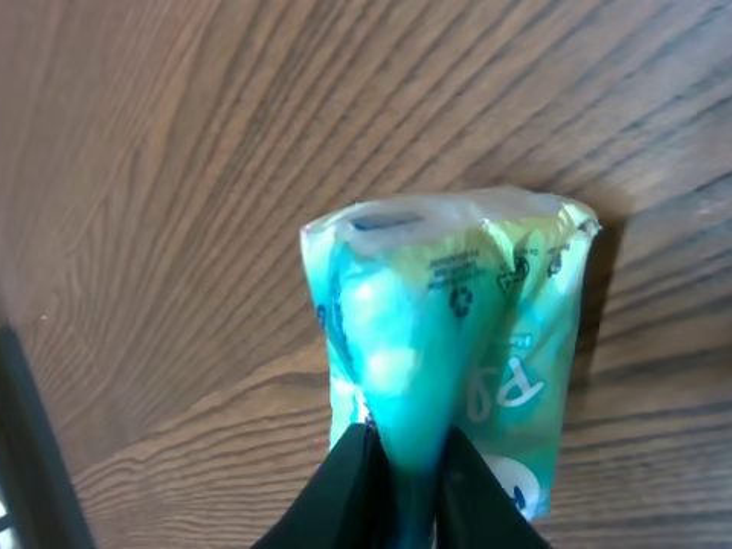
### Tell me the distance from the viewpoint to pixel (401, 96). Use mm.
131

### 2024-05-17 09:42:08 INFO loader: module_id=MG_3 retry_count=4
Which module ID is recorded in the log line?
The module ID recorded is MG_3.

### Looking at this photo, what's the depth of the teal packet at pixel (443, 336) (mm)?
76

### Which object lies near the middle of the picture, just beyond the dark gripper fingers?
It is a shiny teal and green plastic packet with printing on it.

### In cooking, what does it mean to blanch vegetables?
It means briefly boiling them and then cooling them quickly in ice water.

### Depth check: is pixel (272, 212) in front of pixel (3, 383) from the camera's point of view?
Yep.

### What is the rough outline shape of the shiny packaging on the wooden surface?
Roughly rectangular

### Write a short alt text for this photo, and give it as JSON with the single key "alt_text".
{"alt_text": "A shiny teal and green plastic packet on a brown wood-grain surface, with dark gripper fingers at the bottom edge."}

